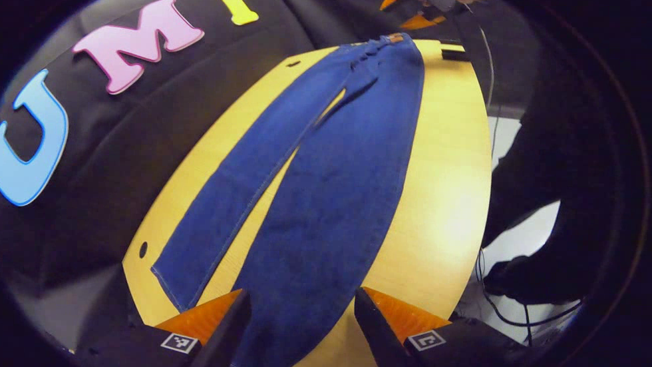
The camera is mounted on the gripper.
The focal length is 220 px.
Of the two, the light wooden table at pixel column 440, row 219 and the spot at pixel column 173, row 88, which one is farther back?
The spot at pixel column 173, row 88
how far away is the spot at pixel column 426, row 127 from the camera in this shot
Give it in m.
0.272 metres
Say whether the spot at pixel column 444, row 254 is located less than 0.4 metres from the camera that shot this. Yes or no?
Yes
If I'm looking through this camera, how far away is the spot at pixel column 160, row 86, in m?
0.375 metres
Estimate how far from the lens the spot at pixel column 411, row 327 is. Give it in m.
0.080 metres
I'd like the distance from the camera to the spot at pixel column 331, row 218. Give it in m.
0.239 metres
